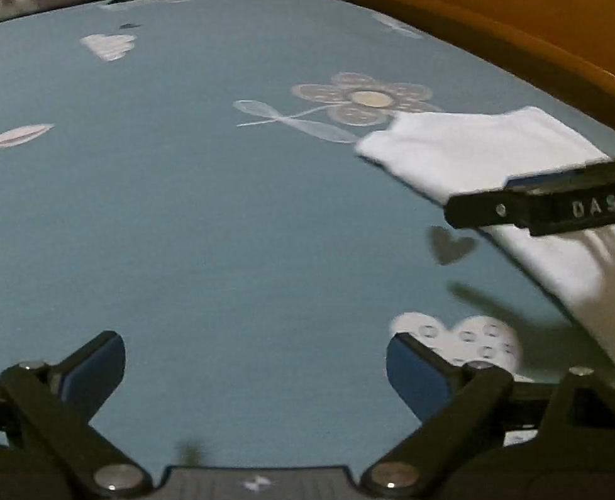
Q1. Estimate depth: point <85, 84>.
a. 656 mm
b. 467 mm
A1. b

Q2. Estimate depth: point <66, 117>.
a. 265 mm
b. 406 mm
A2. b

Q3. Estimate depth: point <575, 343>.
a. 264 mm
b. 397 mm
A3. a

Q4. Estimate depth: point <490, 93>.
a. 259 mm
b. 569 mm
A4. b

